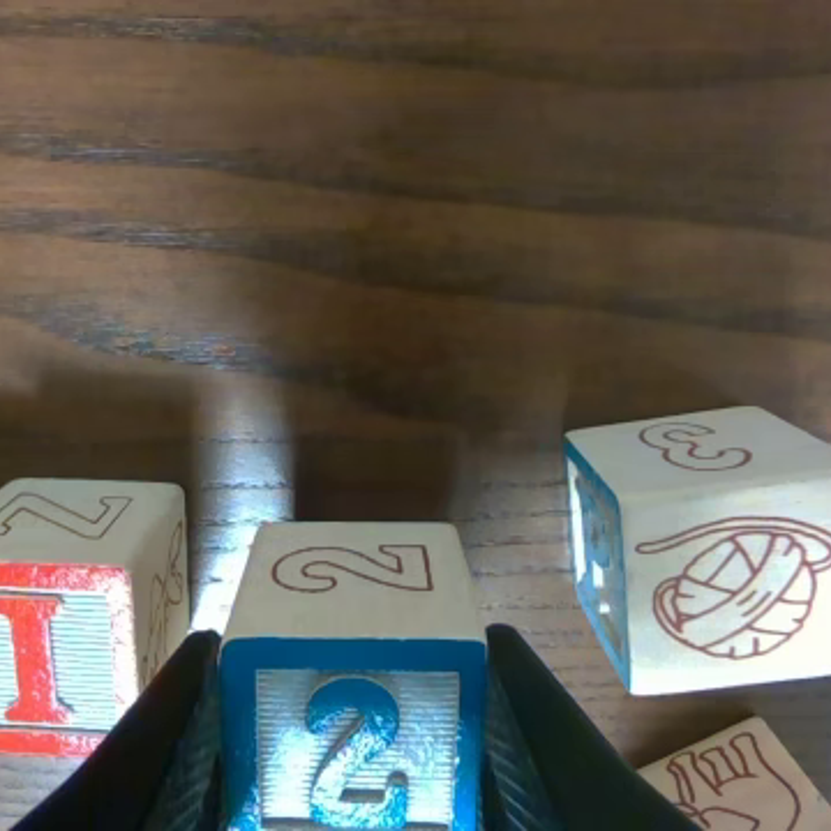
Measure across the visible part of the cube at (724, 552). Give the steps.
Actual size ~ 3.9 cm
Edges: (709, 413), (739, 683)
Size in pixels = sqrt((739 - 709)**2 + (683 - 413)**2) = 272 px
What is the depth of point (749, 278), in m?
0.113
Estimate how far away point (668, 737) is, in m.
0.134
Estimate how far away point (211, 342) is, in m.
0.119
